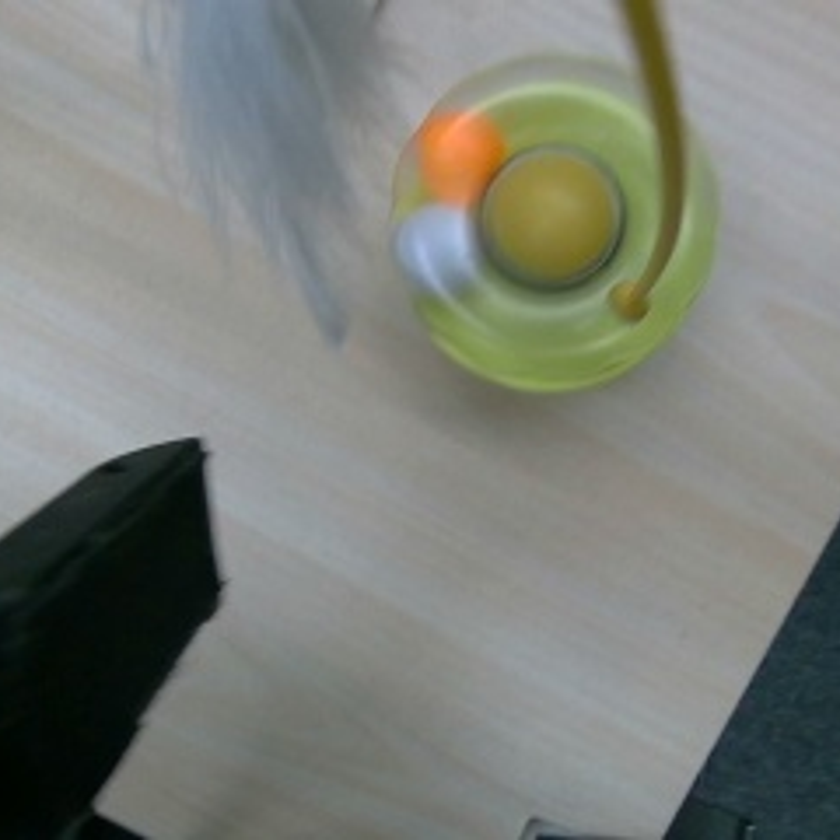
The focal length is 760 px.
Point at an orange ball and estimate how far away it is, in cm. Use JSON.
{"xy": [460, 145], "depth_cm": 19.4}
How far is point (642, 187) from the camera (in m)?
0.19
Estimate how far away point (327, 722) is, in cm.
25.1
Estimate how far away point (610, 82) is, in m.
0.20
